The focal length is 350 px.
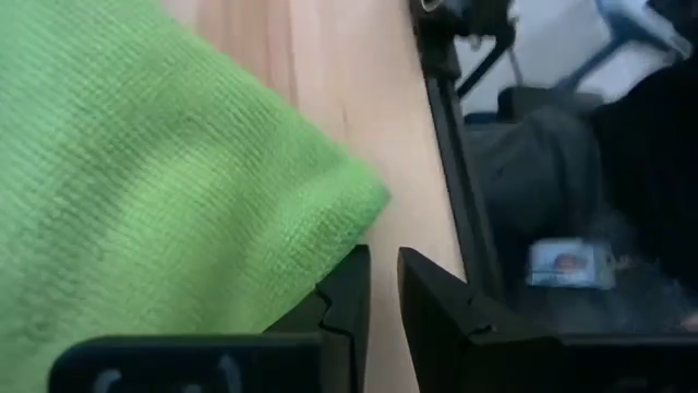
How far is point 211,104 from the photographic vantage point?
4.06 inches

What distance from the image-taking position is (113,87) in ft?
0.299

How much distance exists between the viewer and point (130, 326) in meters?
0.079

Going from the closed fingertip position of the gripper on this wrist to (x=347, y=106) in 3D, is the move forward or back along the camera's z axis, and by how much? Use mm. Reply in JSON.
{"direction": "forward", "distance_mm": 22}

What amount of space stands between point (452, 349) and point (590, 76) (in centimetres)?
91.6

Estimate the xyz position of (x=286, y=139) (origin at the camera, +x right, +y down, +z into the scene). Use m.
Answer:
(-0.021, -0.019, 0.111)

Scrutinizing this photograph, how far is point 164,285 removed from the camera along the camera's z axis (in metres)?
0.084

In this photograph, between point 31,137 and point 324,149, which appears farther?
point 324,149

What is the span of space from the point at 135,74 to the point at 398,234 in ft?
0.301

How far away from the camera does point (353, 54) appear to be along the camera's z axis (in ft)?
0.474

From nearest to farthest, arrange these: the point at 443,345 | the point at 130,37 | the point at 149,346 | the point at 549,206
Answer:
the point at 149,346
the point at 443,345
the point at 130,37
the point at 549,206

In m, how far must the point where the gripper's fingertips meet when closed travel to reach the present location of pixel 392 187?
0.031

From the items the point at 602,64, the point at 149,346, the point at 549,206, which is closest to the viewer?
the point at 149,346

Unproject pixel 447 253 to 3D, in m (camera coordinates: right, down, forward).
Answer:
(0.036, 0.020, 0.132)

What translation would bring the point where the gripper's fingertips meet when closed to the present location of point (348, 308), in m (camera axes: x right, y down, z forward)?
(-0.011, 0.002, -0.042)

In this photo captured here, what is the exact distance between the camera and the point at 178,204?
91 mm

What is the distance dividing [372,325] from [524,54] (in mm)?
2529

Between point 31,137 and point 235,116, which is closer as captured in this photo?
point 31,137

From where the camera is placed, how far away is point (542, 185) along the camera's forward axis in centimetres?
54.3

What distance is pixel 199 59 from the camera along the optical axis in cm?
10.4

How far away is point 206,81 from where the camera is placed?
0.341 feet

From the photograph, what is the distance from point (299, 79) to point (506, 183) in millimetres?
486

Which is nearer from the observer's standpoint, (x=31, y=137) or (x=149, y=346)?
(x=149, y=346)

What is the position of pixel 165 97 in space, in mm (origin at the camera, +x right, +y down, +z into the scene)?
(-52, -28, 98)

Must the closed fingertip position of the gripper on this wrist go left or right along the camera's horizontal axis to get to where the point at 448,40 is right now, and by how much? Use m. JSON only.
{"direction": "right", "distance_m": 0.036}

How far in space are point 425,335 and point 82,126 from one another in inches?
3.77
